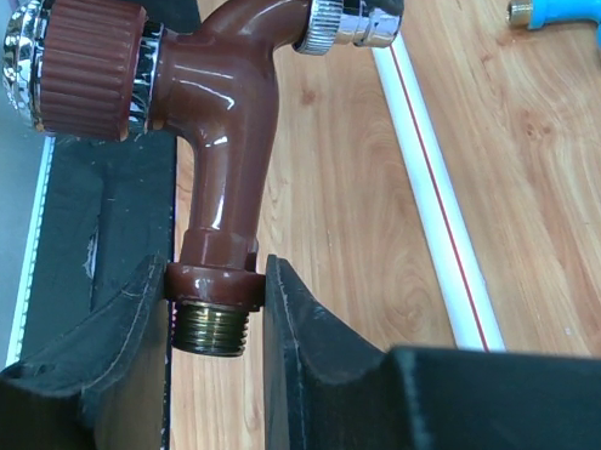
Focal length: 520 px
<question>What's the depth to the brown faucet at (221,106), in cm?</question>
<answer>~12.9 cm.</answer>
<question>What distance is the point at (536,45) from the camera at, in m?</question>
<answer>~0.435 m.</answer>
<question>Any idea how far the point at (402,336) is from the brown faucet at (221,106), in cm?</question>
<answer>~25.6 cm.</answer>
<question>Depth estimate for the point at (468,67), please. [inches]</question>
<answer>~17.1 in.</answer>
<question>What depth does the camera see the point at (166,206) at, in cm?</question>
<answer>~41.0 cm.</answer>
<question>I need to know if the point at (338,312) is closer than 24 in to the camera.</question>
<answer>Yes.</answer>
